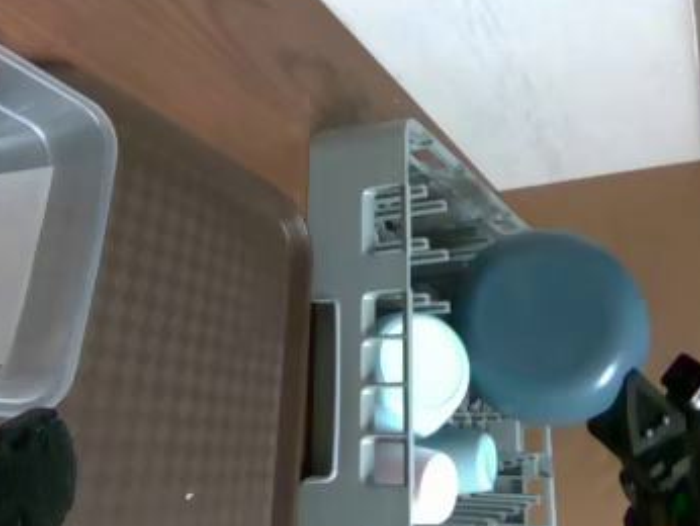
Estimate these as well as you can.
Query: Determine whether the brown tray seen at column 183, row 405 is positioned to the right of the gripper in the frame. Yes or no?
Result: No
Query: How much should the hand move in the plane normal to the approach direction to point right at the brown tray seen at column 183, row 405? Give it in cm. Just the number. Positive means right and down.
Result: [-13.2, 23.8]
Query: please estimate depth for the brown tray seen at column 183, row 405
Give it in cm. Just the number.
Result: 44.0
